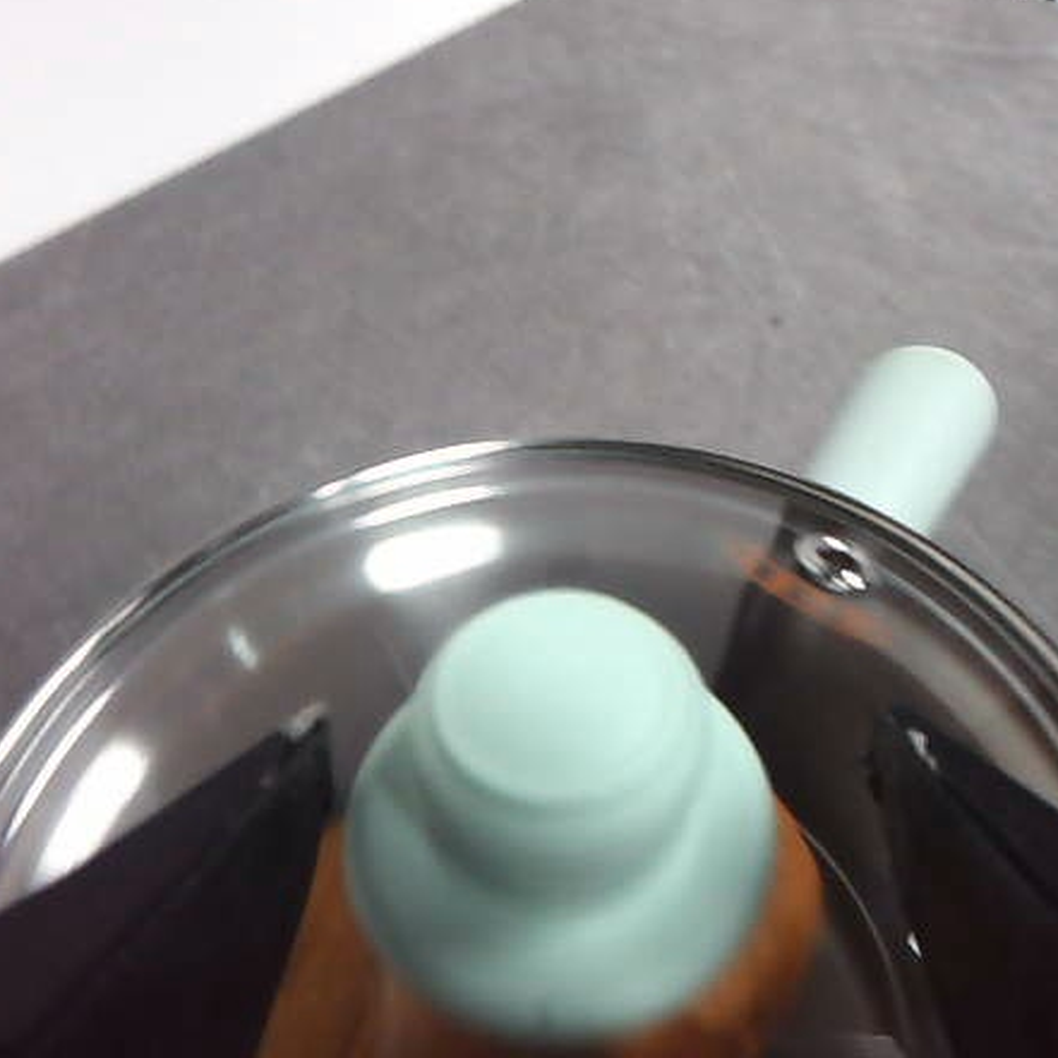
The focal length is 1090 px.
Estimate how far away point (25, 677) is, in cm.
32.7
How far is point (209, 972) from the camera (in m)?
0.093
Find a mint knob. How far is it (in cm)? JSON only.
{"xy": [555, 807], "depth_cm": 10.4}
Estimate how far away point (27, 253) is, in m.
0.477
